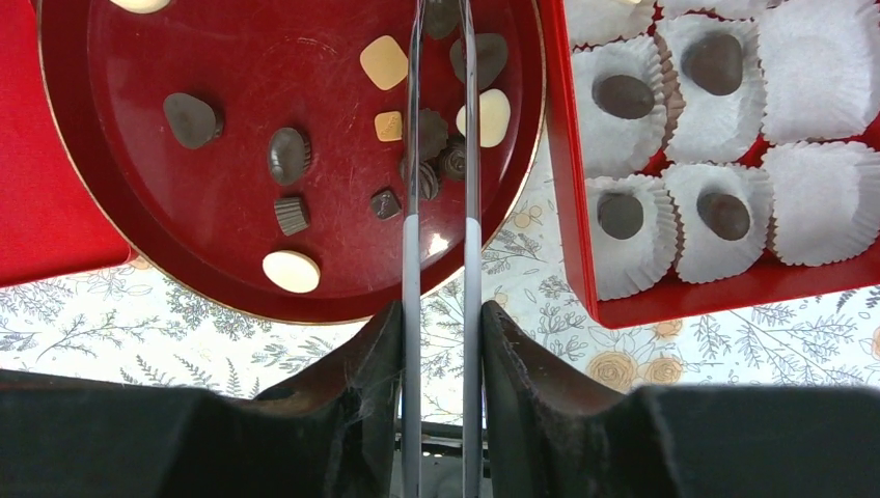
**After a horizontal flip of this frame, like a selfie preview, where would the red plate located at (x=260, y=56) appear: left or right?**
right

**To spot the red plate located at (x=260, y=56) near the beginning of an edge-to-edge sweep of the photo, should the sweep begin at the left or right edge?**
left

